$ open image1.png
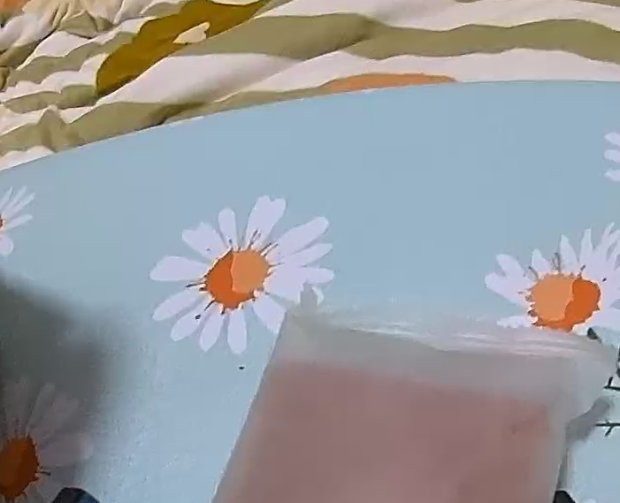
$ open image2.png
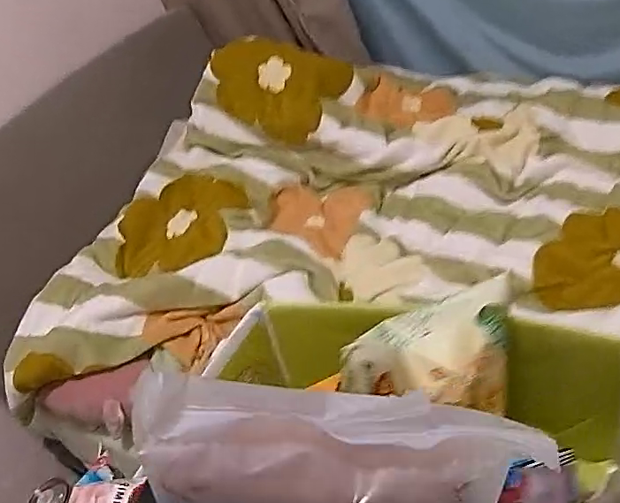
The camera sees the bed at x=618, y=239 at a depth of 0.681 metres.
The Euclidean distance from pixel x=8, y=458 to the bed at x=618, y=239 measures 1.325 metres.
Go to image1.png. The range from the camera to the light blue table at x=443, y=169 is 0.176 metres.
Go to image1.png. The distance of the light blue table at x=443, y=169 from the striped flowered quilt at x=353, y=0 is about 0.513 metres.
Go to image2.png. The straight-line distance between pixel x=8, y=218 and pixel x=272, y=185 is 0.579 metres.
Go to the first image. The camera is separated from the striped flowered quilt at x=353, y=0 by 0.607 metres.
